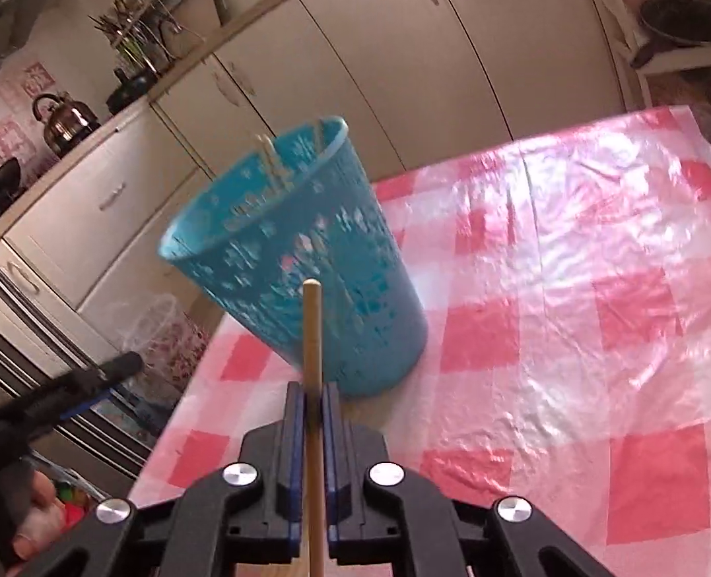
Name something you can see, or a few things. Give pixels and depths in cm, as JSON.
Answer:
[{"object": "single wooden chopstick", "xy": [312, 343], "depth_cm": 11.5}]

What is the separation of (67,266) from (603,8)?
166.7cm

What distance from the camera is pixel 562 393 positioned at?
0.678 feet

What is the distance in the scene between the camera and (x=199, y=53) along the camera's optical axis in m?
1.13

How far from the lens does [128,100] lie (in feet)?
4.49

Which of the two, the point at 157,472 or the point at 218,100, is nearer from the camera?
the point at 157,472

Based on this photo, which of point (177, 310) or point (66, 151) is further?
point (66, 151)

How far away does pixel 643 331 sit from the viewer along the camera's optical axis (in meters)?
0.20

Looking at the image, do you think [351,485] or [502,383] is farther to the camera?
[502,383]

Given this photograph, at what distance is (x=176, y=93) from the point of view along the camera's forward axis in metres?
1.27

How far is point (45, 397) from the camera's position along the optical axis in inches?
6.54

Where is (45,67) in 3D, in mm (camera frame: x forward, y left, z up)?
(1332, 1479, 1116)

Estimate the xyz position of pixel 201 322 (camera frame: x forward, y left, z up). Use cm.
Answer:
(143.4, 57.4, -12.5)

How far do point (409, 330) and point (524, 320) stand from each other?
80mm

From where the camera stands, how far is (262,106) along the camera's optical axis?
4.092 feet

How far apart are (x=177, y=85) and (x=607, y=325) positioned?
150.1cm

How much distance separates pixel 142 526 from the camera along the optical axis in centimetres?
6.2

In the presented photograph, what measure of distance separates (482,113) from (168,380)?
118.9 centimetres
